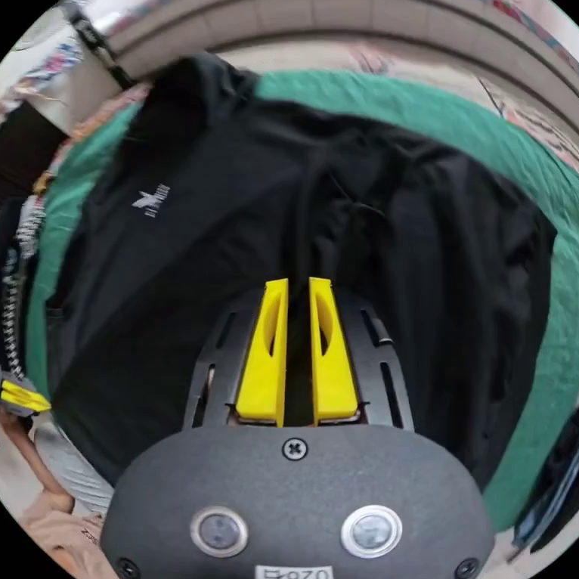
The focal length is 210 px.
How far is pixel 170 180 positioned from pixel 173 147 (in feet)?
0.282

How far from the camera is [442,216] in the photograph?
238 millimetres

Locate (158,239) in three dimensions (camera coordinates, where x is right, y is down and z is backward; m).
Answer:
(-0.218, -0.081, -0.308)

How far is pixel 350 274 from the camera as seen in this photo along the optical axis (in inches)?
10.26

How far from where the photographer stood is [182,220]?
30.6 centimetres

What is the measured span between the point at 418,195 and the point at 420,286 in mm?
135

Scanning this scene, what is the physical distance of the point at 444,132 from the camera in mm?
263

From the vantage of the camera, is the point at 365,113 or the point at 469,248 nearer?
the point at 469,248

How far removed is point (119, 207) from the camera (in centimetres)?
34.5

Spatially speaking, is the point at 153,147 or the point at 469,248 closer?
the point at 469,248

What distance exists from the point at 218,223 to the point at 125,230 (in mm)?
216

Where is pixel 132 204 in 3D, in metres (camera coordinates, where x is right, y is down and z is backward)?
(-0.317, -0.169, -0.339)

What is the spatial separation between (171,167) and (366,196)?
358 millimetres

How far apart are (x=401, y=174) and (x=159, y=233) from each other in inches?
15.57

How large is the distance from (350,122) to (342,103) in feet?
0.230

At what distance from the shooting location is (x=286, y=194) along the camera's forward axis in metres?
0.282

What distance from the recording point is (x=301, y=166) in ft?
0.946

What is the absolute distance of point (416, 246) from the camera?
246 millimetres

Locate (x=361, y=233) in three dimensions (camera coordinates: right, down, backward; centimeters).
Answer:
(9.4, -7.3, -26.2)

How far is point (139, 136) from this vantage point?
1.104 ft

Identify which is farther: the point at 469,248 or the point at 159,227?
the point at 159,227
